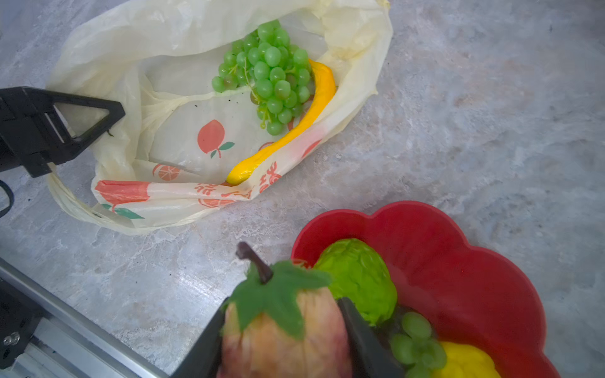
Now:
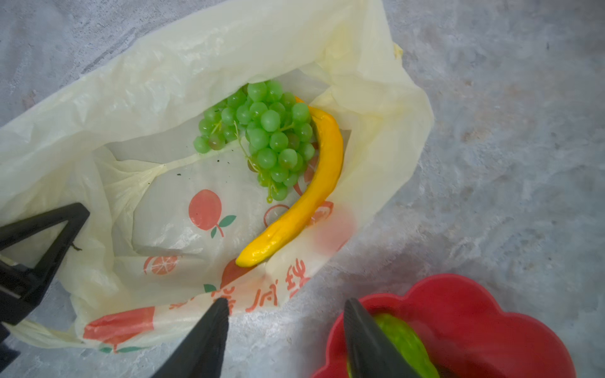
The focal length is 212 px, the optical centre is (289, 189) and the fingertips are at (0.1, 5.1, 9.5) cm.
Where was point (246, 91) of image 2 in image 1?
[257, 34]
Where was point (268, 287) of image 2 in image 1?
[247, 192]
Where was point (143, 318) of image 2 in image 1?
[140, 185]
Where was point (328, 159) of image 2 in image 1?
[320, 100]
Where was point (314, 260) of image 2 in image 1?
[286, 161]
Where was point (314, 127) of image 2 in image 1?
[313, 77]
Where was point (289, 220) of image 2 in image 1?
[275, 145]
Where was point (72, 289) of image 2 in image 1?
[99, 157]
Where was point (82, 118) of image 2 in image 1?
[130, 16]
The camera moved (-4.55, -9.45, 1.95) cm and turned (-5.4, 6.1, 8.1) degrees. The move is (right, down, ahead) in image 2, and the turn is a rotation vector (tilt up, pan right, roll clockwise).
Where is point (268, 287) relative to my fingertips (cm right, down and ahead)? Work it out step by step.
Same point in image 1: (247, 192)
Lens distortion: small
Corrected for the turn = (247, 192) rotated by (5.4, -6.1, -8.1) degrees = (222, 180)
Shift in y = 180 - 287 = -107 px
Pixels from centre = 180 - 189 = -9 px
Depth = (focal length · move down - pixels from centre · move ahead) / shift = (212 · (-9.45) - (-9) · 1.95) / (-107) = (-2003.4 - (-17.55)) / (-107) = -1985.85 / (-107) = 18.6 cm
Right of the camera ≈ -1.8 cm
Down from the camera ≈ 8.0 cm
Offset = (right, down, depth) - fingertips = (-1.8, 8.0, 18.6) - (0.1, 5.1, 9.5) = (-1.9, 2.9, 9.1) cm
Between the fingers? no
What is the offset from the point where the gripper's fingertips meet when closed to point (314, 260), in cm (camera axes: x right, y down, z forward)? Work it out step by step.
Same point in image 1: (286, 161)
Lens distortion: small
Corrected for the turn = (286, 161) rotated by (5.4, -6.1, -8.1) degrees = (258, 142)
Shift in y = 142 - 260 = -118 px
Pixels from centre = 142 - 189 = -47 px
Depth = (focal length · move down - pixels from centre · move ahead) / shift = (212 · (-9.45) - (-47) · 1.95) / (-118) = (-2003.4 - (-91.65)) / (-118) = -1911.75 / (-118) = 16.2 cm
Right of the camera ≈ 2.0 cm
Down from the camera ≈ 5.1 cm
Offset = (right, down, depth) - fingertips = (2.0, 5.1, 16.2) - (0.1, 5.1, 9.5) = (1.9, 0.0, 6.7) cm
Between the fingers? no
